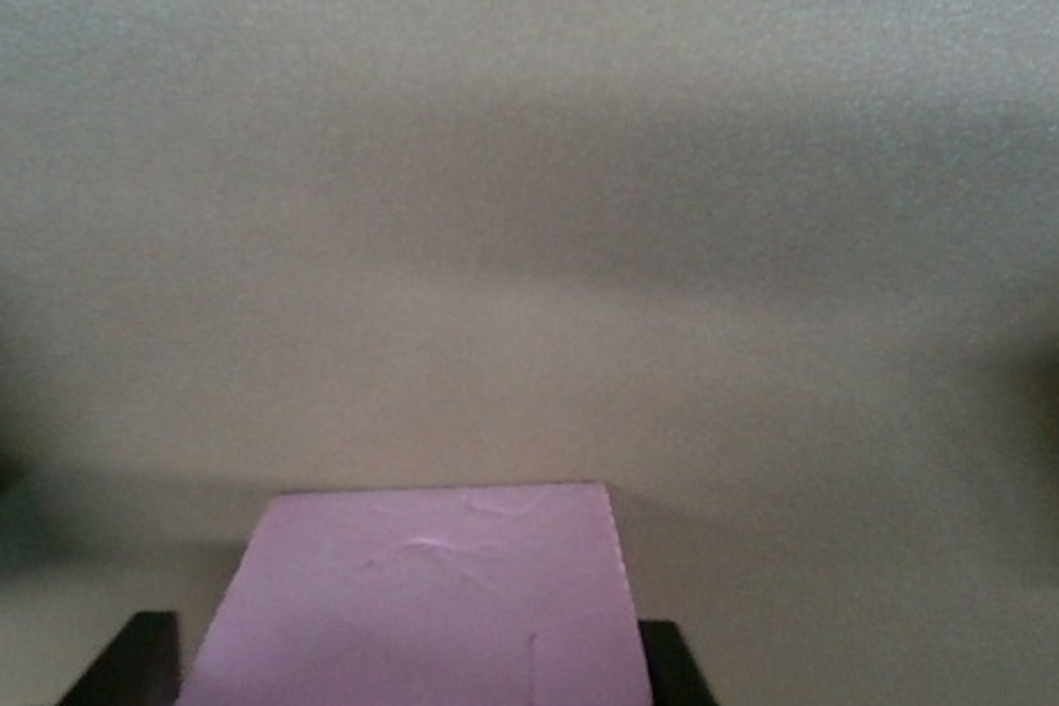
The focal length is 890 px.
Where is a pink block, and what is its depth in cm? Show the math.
Location: (416, 695)
Opposite edges: (187, 683), (644, 679)
Size in the image = √((644 − 187)² + (683 − 679)²) = 457 px
Physical size ≈ 6.1 cm
Distance from the camera = focal length × physical size / size in the image = 890 × 6.1 / 457 = 11.9 cm
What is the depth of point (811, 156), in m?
0.146
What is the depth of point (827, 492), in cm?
16.7
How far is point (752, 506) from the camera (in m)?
0.168
